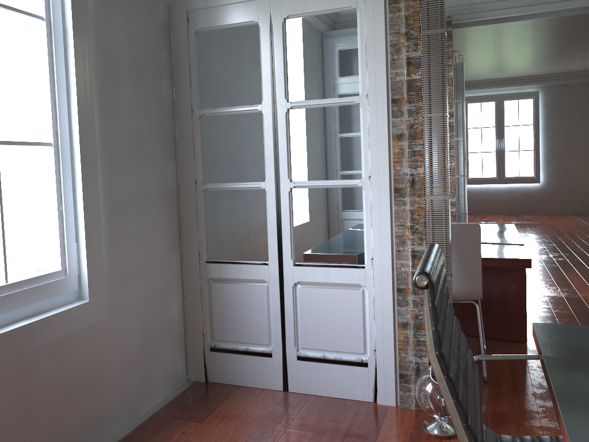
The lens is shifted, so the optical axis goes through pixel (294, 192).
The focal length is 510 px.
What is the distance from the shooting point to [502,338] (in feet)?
11.6

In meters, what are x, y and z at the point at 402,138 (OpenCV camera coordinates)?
(0.54, -0.27, 2.54)

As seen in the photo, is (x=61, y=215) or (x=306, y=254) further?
(x=306, y=254)

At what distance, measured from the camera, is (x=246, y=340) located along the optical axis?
9.67 feet

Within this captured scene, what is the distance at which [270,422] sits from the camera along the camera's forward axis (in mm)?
2530

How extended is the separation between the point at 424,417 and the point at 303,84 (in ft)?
5.94

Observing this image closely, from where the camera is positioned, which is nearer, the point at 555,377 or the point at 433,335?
the point at 433,335

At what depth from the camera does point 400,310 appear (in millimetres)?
2597

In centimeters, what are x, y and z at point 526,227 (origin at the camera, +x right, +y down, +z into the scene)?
(416, 63, 915)

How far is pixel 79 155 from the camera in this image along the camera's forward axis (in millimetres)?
2329

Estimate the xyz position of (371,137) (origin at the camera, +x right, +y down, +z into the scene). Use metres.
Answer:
(0.40, -0.28, 2.60)

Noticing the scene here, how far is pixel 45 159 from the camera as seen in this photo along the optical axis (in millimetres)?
2399

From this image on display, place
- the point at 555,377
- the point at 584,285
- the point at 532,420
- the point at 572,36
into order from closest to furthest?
the point at 555,377
the point at 532,420
the point at 584,285
the point at 572,36

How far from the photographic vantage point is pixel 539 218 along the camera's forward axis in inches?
411

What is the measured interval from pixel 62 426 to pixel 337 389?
1362 mm

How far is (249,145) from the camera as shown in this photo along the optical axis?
9.42ft

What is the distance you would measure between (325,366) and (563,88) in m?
10.3

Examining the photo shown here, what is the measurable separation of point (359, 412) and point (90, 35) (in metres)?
2.26

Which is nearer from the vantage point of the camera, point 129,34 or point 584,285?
point 129,34

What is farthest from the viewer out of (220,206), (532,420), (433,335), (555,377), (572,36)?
(572,36)

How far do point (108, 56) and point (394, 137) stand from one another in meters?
1.46

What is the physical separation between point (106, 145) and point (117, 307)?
0.80 metres

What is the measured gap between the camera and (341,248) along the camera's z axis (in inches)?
107
